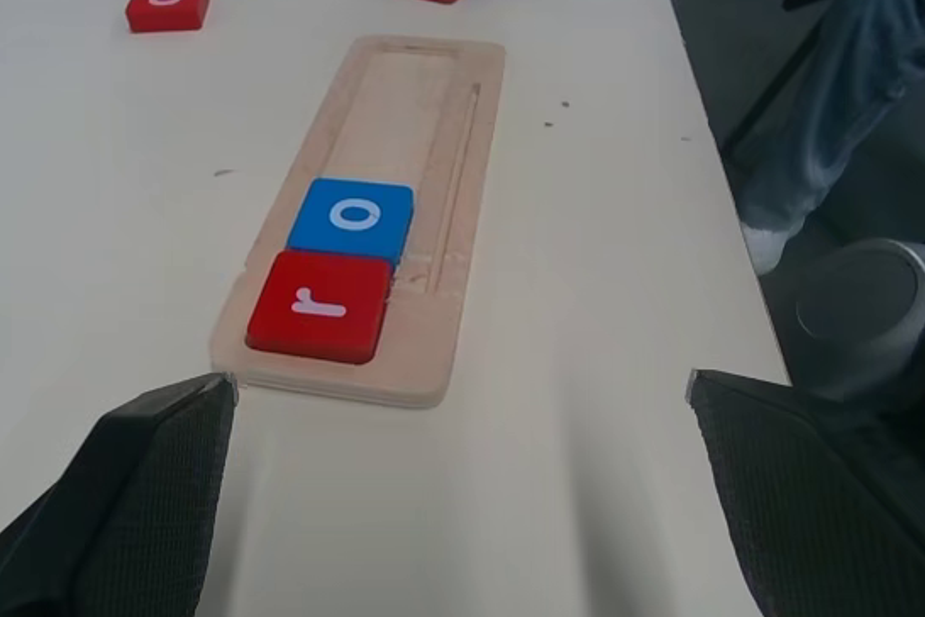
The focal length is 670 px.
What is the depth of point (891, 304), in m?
0.32
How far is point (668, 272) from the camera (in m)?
0.19
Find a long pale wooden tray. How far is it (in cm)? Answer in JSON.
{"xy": [407, 111], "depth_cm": 23.8}
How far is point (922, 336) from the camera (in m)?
0.32
